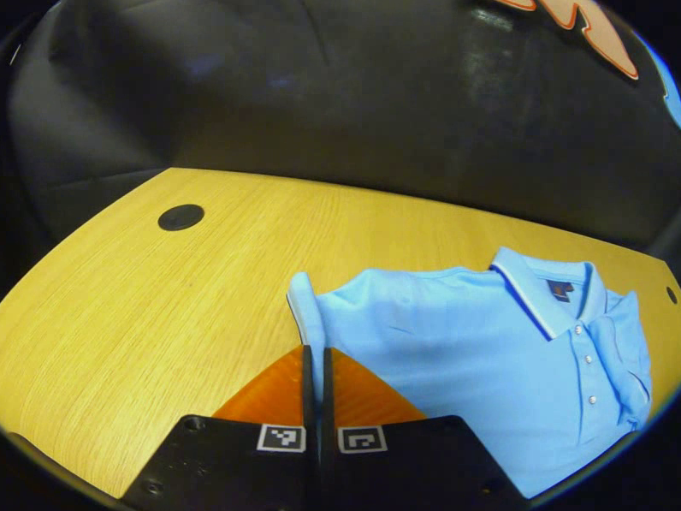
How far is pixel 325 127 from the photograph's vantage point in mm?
270

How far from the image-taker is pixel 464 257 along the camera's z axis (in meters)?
0.236

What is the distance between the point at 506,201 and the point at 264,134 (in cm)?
31.6

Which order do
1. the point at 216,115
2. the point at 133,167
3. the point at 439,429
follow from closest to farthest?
the point at 439,429, the point at 216,115, the point at 133,167

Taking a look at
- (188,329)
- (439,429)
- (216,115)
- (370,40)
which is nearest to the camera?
(439,429)

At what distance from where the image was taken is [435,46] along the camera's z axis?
0.605 ft

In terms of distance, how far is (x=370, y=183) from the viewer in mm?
318

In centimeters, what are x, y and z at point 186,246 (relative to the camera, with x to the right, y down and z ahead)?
(-13.0, -0.7, 20.7)

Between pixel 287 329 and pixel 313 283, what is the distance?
0.151 ft

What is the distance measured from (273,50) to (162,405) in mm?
355

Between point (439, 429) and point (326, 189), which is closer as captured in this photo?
point (439, 429)

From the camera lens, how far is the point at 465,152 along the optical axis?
0.882 ft

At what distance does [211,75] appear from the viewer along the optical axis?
0.733 feet

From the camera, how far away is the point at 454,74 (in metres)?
0.204

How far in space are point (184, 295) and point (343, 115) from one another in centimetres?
24.9

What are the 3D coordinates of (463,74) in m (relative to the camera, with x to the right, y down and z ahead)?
(0.133, -0.207, 0.203)

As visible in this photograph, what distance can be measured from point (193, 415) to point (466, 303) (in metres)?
0.197

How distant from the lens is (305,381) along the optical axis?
4.29 inches

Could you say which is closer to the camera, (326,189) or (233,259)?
(233,259)

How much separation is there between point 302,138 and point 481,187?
8.87 inches

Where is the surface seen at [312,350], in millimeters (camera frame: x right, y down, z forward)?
(-14, 59, 140)

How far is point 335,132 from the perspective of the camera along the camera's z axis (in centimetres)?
27.4

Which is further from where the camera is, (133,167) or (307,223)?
(133,167)
